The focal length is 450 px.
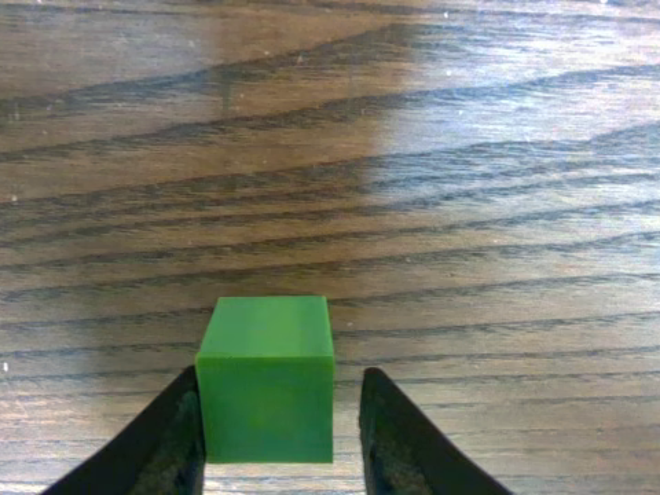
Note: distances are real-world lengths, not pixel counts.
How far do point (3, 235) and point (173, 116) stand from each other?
5.0 cm

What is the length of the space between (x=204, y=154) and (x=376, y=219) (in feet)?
0.13

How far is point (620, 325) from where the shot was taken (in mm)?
115

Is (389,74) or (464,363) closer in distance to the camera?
(389,74)

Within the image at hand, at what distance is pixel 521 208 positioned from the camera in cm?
10.4

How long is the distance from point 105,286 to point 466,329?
3.45 inches

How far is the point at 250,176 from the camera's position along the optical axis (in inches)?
3.81

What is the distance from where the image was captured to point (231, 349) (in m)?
0.08

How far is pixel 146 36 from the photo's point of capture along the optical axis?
0.09 metres

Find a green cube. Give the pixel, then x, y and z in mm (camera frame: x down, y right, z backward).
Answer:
(266, 378), at (24, -12, -80)

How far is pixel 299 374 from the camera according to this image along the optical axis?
0.265ft

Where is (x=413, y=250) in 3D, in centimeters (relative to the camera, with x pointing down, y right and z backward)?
(0.1, 1.9, -10.5)

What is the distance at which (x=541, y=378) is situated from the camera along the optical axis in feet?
0.39

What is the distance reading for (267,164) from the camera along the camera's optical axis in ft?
0.32

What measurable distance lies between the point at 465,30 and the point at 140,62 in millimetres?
65

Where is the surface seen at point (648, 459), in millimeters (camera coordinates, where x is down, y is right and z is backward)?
(57, 85, -129)

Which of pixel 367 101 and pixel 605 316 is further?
pixel 605 316
